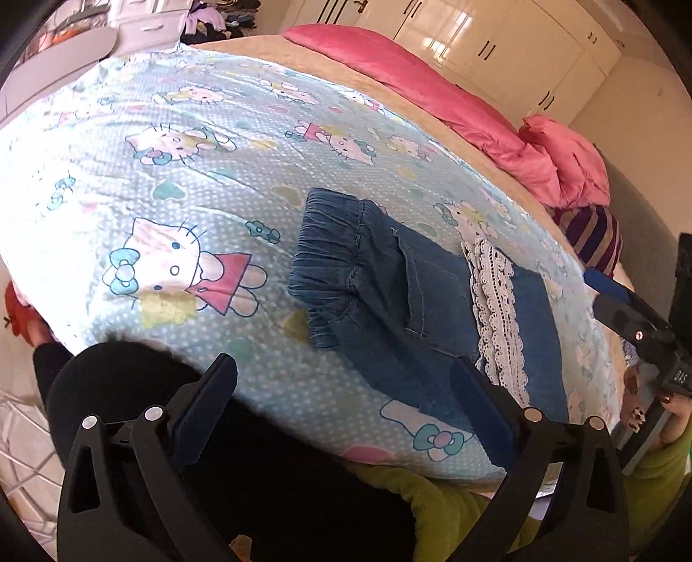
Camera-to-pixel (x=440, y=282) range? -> 8.9 in
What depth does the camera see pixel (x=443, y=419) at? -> 6.8 in
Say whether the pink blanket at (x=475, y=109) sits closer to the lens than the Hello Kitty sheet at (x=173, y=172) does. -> no
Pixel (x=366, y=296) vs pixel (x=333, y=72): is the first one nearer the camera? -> yes
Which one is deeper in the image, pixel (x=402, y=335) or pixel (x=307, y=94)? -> pixel (x=307, y=94)
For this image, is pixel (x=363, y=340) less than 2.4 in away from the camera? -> no
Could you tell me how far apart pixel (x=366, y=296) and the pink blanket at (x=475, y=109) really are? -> 40.2 in
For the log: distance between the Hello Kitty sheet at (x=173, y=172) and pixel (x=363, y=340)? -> 8.5 in
